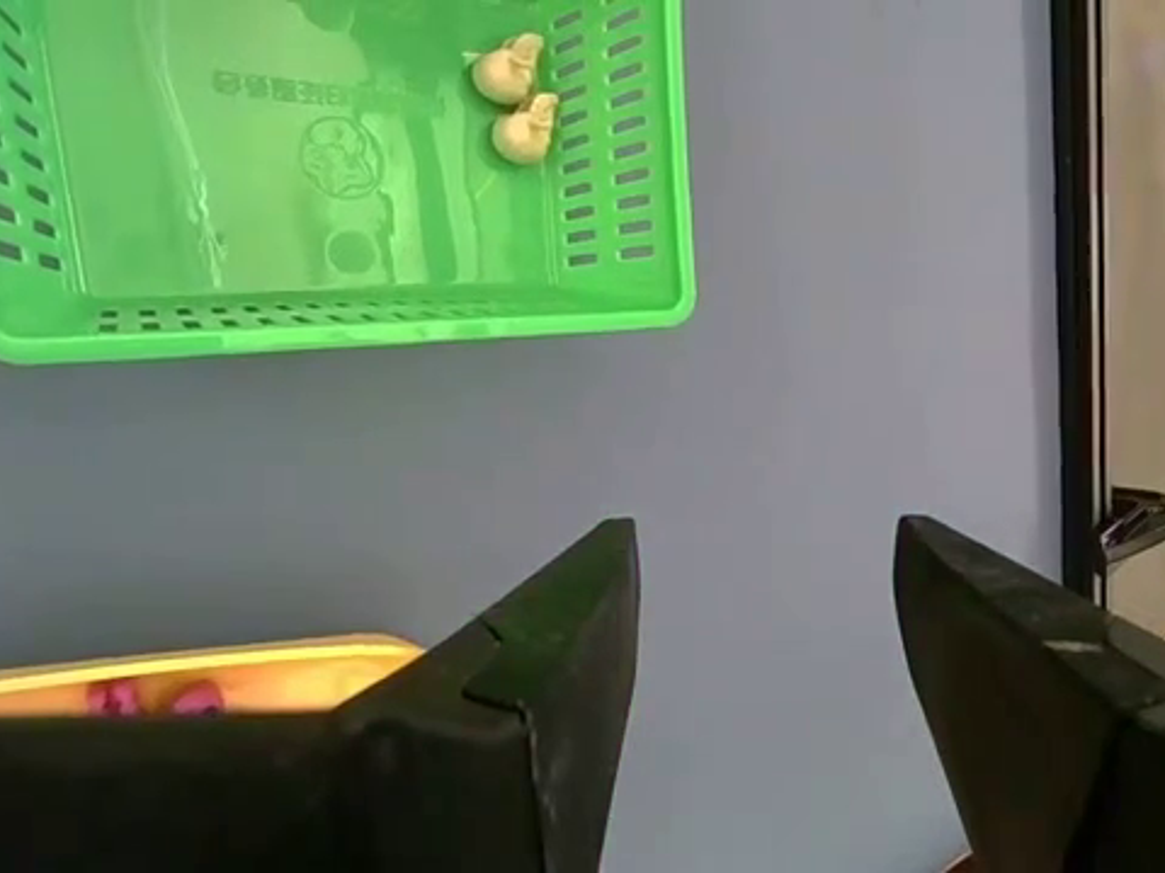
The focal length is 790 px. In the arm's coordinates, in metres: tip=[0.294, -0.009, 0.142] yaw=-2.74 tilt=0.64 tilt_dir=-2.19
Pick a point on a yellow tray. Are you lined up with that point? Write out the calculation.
Yellow tray: pixel (275, 677)
Going straight down, the gripper lands at: (453, 477)
Gap right in the picture ≈ -0.049 m
Gap up in the picture ≈ -0.049 m
Picture right, in the arm's axes = (cos(yaw), sin(yaw)) = (cos(-2.74), sin(-2.74)) = (-0.920, -0.391)
Picture up, in the arm's axes = (-sin(yaw), cos(yaw)) = (0.391, -0.920)
Move = gap right × picture right + gap up × picture up = -0.049 × (-0.920, -0.391) + (-0.049) × (0.391, -0.920) = (0.026, 0.064) m
New position = tip + move = (0.294, -0.009) + (0.026, 0.064) = (0.320, 0.055) m
Distance to move = √(0.026² + 0.064²) = 0.069 m
Lined up (within 0.02 m)? 0.069 ≥ 0.02, so no
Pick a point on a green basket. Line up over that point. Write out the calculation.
Green basket: pixel (222, 183)
Going straight down, the gripper lands at: (453, 477)
Gap right in the picture ≈ -0.059 m
Gap up in the picture ≈ 0.078 m
Picture right, in the arm's axes = (cos(yaw), sin(yaw)) = (cos(-2.74), sin(-2.74)) = (-0.920, -0.391)
Picture up, in the arm's axes = (-sin(yaw), cos(yaw)) = (0.391, -0.920)
Move = gap right × picture right + gap up × picture up = -0.059 × (-0.920, -0.391) + 0.078 × (0.391, -0.920) = (0.085, -0.049) m
New position = tip + move = (0.294, -0.009) + (0.085, -0.049) = (0.379, -0.058) m
Distance to move = √(0.085² + (-0.049)²) = 0.098 m
Lined up to begin with (within 0.02 m)? 0.098 ≥ 0.02, so no
